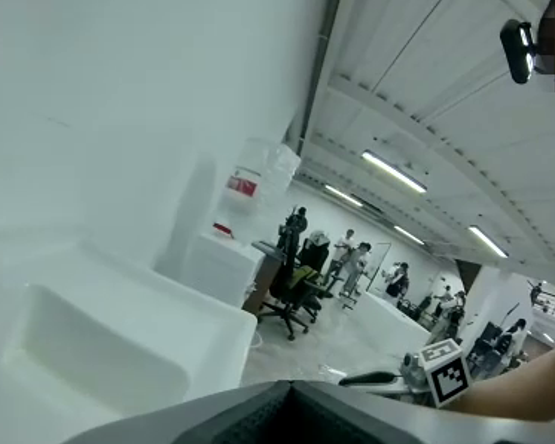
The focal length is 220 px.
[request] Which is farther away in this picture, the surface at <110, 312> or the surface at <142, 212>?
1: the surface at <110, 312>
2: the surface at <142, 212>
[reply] 2
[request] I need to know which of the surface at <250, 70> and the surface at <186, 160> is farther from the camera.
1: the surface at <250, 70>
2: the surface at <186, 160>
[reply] 1
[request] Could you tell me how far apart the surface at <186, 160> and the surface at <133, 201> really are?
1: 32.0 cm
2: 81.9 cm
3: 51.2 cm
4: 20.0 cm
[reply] 1
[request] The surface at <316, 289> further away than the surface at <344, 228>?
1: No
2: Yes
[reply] 1
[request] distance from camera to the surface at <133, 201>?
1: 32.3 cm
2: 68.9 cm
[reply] 2
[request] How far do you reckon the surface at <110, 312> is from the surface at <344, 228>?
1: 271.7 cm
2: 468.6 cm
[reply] 2
